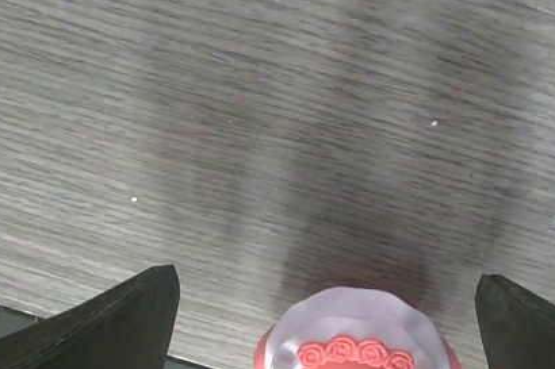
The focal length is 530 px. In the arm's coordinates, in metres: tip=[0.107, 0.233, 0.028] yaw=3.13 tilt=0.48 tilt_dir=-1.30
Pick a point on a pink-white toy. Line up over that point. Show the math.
Pink-white toy: pixel (356, 365)
Going straight down, the gripper lands at: (324, 287)
Error right in the picture ≈ 0.011 m
Error up in the picture ≈ -0.012 m
Picture right, in the arm's axes = (cos(yaw), sin(yaw)) = (cos(3.13), sin(3.13)) = (-1.000, 0.012)
Picture up, in the arm's axes = (-sin(yaw), cos(yaw)) = (-0.012, -1.000)
Move = error right * picture right + error up * picture up = 0.011 * (-1.000, 0.012) + (-0.012) * (-0.012, -1.000) = (-0.011, 0.012) m
New position = tip + move = (0.107, 0.233) + (-0.011, 0.012) = (0.096, 0.245) m
Distance to move = sqrt((-0.011)^2 + 0.012^2) = 0.016 m
Already lined up (within 0.02 m)? 0.016 < 0.02, so yes
